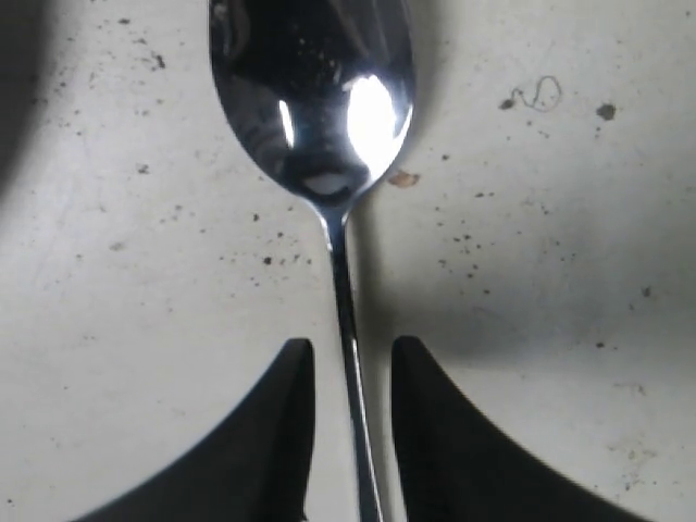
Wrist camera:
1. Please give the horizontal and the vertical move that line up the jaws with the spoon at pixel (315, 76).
Left: 0.7 cm; up: 6.5 cm
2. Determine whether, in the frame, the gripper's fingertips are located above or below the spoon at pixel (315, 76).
Below
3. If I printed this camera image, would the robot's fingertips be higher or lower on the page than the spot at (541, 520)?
Higher
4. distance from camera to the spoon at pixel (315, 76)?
Approximately 10.1 cm
